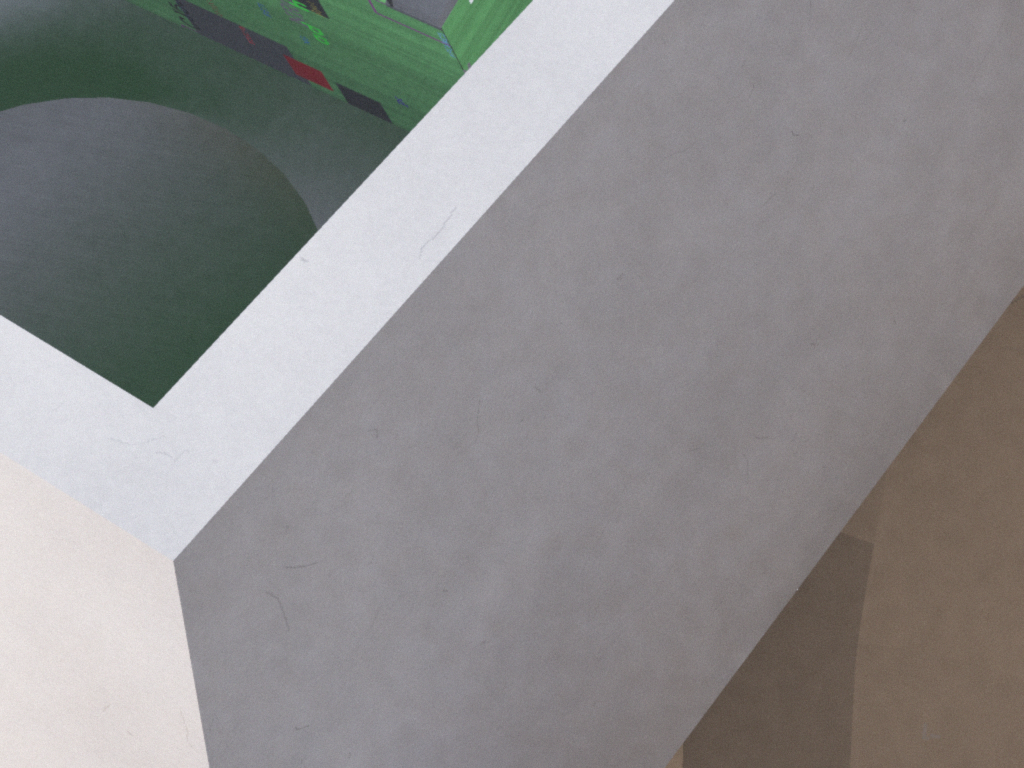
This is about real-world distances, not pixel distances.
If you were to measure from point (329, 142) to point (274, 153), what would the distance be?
0.012 metres

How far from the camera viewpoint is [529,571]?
0.393 metres

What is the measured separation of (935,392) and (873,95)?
0.149m

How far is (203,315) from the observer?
0.570m

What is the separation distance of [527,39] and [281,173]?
10.48 inches

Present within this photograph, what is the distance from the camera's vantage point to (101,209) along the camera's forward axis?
0.585 metres

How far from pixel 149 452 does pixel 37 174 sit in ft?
0.996

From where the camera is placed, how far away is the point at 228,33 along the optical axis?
47.1 centimetres

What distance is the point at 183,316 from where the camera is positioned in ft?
1.869

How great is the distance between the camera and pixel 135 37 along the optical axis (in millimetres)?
604

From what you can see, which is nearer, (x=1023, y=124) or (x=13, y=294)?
(x=1023, y=124)

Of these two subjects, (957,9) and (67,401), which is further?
(957,9)

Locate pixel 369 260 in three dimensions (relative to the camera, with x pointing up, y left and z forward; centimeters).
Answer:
(1.3, 1.5, 31.1)

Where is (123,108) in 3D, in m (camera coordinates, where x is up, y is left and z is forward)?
(0.057, 0.081, 0.600)

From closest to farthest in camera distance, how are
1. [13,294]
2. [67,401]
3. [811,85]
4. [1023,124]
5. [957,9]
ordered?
[67,401] → [811,85] → [957,9] → [1023,124] → [13,294]

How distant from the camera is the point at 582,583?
41.8cm

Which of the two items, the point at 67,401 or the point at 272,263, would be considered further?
the point at 272,263

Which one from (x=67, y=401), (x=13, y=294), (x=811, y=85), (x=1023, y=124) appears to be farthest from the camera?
(x=13, y=294)

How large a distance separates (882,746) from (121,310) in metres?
0.172

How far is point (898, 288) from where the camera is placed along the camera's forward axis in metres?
0.494

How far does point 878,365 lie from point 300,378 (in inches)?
8.86

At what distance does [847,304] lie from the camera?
1.540 feet

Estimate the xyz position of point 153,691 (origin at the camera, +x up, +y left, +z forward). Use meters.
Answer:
(-0.034, 0.040, 0.319)
